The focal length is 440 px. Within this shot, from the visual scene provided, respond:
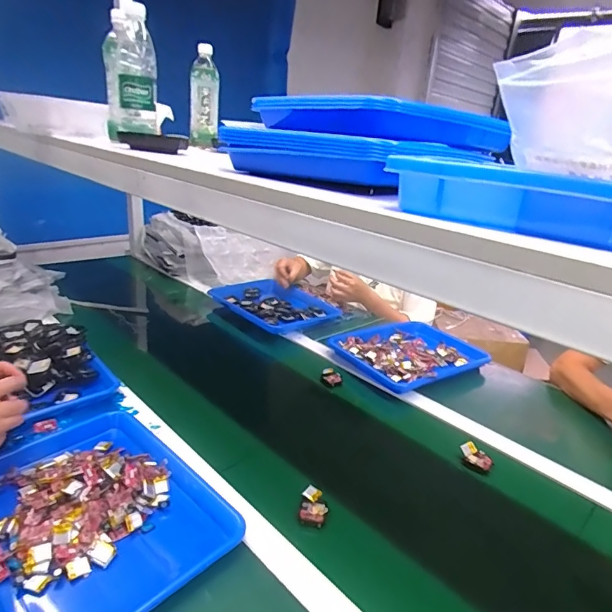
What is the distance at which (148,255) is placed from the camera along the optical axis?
1.510 meters

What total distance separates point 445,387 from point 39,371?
78.2cm

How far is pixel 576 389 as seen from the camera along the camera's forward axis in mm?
881

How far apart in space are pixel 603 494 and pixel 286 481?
47.4 cm

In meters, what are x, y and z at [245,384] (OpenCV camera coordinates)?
(-0.236, 0.307, 1.728)

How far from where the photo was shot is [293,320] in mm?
1113

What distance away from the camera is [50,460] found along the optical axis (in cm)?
61.8

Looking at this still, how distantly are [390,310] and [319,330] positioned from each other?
262 millimetres

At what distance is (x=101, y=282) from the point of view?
147.8 cm

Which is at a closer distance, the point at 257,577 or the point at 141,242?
the point at 257,577

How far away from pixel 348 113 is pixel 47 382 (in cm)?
66.0

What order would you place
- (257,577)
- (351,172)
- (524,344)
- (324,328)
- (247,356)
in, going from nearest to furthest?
(351,172), (257,577), (324,328), (247,356), (524,344)

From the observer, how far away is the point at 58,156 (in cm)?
84.2

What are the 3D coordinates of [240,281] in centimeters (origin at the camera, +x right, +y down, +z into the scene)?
(-19.2, -7.1, 130.2)

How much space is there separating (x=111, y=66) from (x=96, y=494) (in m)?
0.702

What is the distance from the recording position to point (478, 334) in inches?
92.16

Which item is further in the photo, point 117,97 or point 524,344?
point 524,344

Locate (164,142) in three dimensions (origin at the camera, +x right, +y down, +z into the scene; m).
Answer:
(-0.238, -0.276, 0.752)

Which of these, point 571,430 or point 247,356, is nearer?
point 571,430

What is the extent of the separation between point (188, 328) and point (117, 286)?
10.75 inches

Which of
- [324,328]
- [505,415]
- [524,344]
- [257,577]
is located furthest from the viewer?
[524,344]

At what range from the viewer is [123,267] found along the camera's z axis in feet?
4.970

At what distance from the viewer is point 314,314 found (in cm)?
112.5
